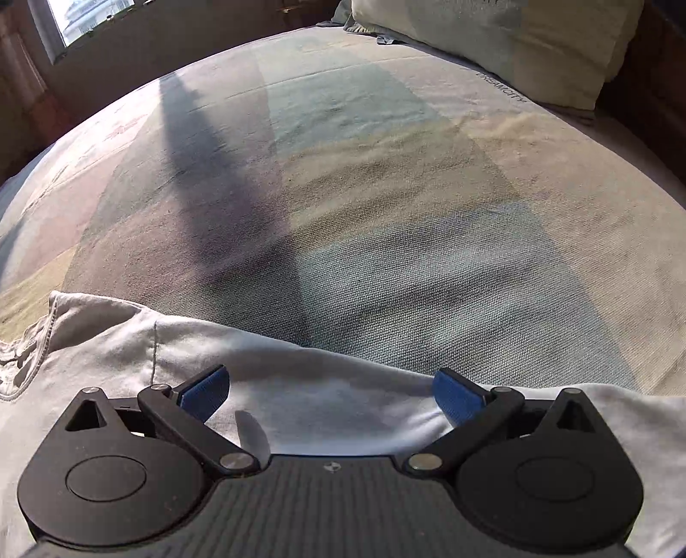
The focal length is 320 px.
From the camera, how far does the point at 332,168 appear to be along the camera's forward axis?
0.244 meters

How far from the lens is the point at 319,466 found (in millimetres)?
56

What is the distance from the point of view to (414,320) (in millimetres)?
160

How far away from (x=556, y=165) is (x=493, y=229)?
12.0cm

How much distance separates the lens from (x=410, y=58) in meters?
0.409

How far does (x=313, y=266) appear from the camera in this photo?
7.47 inches

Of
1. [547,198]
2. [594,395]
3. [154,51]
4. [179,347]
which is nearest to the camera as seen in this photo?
[594,395]

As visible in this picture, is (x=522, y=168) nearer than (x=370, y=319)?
No

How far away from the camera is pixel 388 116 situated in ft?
0.934

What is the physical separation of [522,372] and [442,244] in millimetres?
90

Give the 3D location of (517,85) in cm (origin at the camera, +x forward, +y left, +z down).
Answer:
(30.0, -24.4, -27.5)

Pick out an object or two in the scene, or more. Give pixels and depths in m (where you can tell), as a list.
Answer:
- bedcover [386, 193]: 0.217 m
- window [86, 22]

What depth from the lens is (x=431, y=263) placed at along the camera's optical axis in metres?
0.178

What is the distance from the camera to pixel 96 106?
146.3cm

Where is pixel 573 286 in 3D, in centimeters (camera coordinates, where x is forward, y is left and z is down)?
(15.2, -14.6, -0.5)

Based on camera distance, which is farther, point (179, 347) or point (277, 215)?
point (277, 215)

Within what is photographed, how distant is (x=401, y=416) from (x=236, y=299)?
115mm

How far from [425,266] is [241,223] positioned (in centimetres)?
13.3
